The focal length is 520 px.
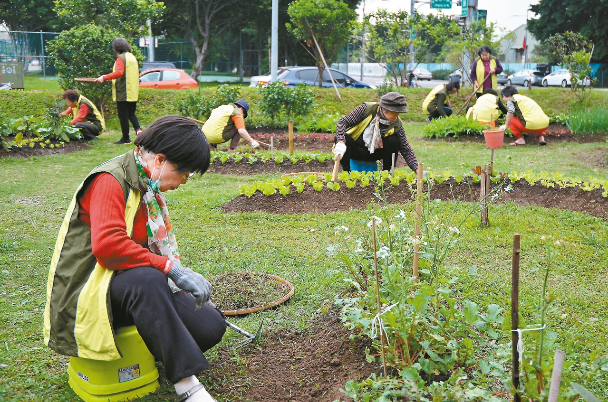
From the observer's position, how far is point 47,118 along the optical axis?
8781 mm

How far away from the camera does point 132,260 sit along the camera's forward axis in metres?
1.98

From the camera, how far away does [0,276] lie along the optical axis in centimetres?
342

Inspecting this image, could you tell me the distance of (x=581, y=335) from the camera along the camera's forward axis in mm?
2619

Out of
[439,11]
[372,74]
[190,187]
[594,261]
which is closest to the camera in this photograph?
[594,261]

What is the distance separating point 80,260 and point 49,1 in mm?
32830

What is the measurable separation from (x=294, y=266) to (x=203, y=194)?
2.36m

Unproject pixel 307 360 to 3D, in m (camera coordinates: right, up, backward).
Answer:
(0.02, -0.76, -2.47)

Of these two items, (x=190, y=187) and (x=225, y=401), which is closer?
(x=225, y=401)

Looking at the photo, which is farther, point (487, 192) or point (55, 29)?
point (55, 29)

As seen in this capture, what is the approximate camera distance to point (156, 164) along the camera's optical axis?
209 centimetres

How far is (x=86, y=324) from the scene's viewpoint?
76.0 inches

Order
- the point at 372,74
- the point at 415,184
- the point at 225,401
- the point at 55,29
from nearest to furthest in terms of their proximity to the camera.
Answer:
the point at 225,401 < the point at 415,184 < the point at 55,29 < the point at 372,74

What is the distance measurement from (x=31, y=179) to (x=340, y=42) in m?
10.4

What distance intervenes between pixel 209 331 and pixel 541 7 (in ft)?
119

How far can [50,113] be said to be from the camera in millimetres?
8664

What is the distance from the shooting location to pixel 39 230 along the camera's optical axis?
4.41m

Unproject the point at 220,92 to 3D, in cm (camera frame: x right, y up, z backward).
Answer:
(-163, 213, -1020)

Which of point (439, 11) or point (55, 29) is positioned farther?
point (55, 29)

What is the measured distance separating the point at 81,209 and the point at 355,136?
375 cm

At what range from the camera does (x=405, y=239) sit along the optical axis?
2625 millimetres

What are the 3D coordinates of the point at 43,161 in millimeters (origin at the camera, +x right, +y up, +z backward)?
(-3829, 588, -7645)

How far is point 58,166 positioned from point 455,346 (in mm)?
6712
